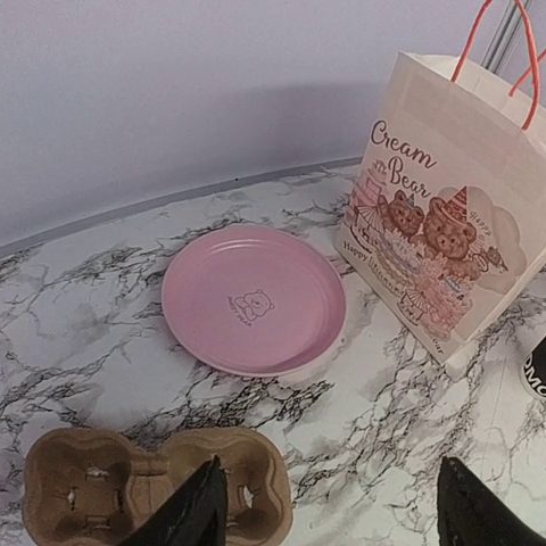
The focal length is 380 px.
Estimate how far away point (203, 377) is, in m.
0.350
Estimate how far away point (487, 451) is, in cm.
36.5
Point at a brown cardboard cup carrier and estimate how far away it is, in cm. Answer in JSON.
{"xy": [94, 488], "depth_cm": 25.2}
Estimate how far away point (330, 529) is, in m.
0.284
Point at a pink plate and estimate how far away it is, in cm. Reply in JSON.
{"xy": [254, 302], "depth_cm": 41.6}
